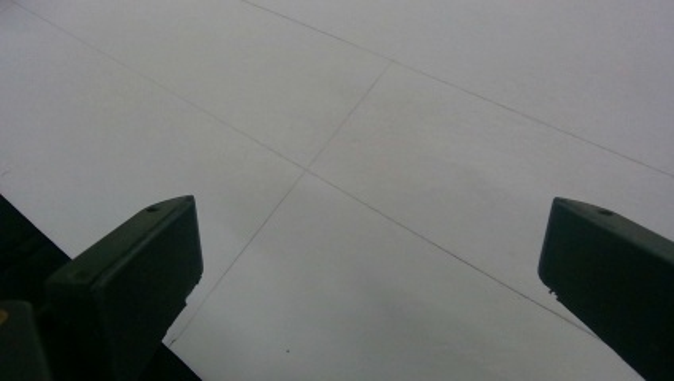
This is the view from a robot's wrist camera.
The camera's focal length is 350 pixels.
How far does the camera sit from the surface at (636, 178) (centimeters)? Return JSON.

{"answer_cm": 17.1}

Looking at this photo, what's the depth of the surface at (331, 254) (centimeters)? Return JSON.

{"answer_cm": 17.1}

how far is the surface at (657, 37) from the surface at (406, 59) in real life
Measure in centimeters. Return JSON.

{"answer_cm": 14.8}

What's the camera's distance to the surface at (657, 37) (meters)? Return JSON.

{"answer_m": 0.206}

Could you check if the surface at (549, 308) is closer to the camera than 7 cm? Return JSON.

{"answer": false}

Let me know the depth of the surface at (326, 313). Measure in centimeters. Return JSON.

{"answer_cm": 16.0}

